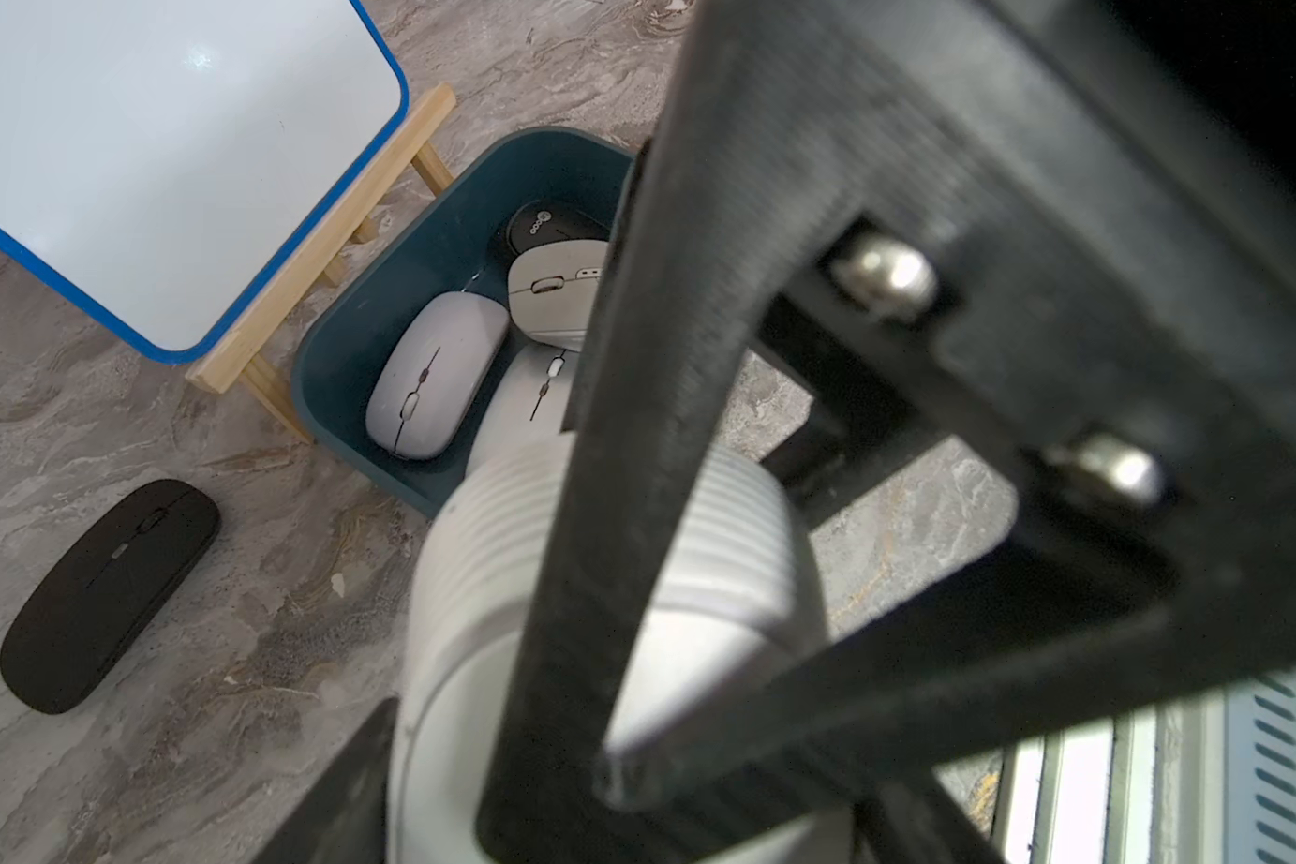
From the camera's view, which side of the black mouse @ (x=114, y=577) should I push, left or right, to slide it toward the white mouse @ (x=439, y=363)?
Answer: left
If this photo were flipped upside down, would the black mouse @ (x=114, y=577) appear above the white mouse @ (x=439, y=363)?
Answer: yes
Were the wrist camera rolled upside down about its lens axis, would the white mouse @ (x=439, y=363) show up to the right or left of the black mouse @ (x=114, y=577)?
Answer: left
